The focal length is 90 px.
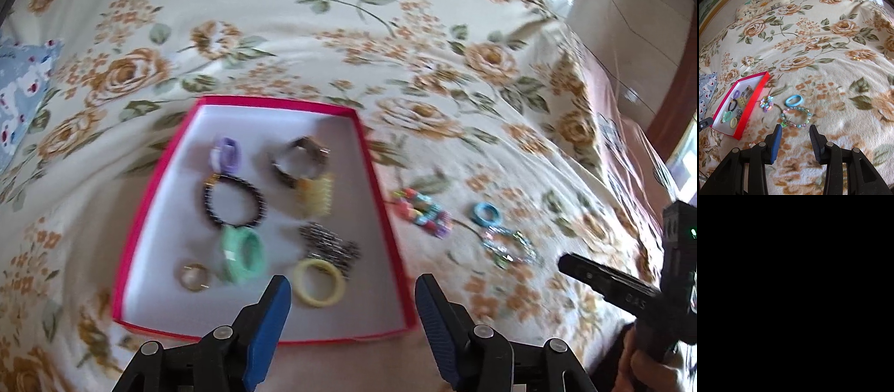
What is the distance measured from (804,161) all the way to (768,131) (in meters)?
0.101

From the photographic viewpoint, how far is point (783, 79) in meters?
0.309

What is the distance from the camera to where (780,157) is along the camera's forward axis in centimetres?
13.0

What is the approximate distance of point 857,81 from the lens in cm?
19.2

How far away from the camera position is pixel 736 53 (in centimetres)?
51.2

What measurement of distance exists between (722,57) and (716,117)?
1.755 feet

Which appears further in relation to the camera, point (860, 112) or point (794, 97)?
point (794, 97)

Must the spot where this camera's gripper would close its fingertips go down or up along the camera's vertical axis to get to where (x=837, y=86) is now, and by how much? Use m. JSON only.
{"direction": "up", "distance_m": 0.070}

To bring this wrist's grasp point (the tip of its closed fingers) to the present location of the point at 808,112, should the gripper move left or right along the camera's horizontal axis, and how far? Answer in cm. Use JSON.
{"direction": "right", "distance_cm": 2.6}

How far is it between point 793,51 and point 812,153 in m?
0.465

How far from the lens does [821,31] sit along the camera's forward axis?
0.430m

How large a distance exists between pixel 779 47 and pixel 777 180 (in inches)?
24.45

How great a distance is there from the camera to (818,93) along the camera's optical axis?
8.46 inches

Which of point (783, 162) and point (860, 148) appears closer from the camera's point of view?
point (860, 148)

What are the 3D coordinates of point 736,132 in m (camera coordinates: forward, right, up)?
(0.186, -0.155, -0.089)

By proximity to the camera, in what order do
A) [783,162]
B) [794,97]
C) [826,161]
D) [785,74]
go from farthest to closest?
[785,74] → [794,97] → [783,162] → [826,161]

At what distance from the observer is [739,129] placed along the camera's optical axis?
20.0 cm

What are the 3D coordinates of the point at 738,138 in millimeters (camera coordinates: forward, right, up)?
(190, -153, -106)

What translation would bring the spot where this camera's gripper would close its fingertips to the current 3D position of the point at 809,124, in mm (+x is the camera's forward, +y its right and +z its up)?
(37, 26, -5)

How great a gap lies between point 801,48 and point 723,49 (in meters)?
0.611

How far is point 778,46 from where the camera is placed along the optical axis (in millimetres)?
513

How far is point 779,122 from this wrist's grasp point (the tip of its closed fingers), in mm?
74

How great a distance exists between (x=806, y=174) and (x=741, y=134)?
19.2 centimetres

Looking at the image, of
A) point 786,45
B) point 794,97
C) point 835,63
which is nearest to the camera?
point 794,97

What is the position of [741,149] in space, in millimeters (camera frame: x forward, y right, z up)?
(168, -133, -123)

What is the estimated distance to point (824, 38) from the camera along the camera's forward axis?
1.432 feet

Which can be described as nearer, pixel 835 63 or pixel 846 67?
pixel 846 67
